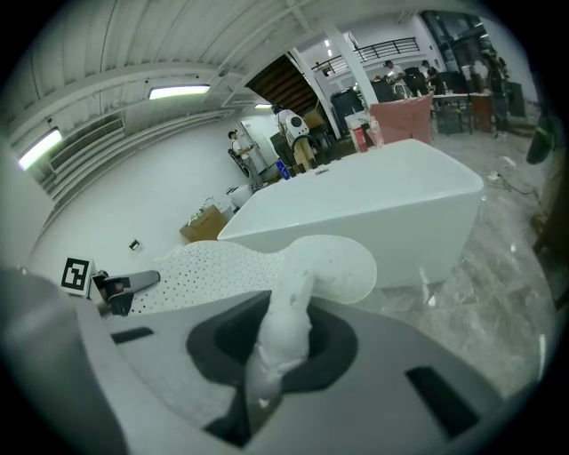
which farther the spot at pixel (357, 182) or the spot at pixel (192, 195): spot at pixel (192, 195)
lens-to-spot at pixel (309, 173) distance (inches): 38
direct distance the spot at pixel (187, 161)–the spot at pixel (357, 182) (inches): 133
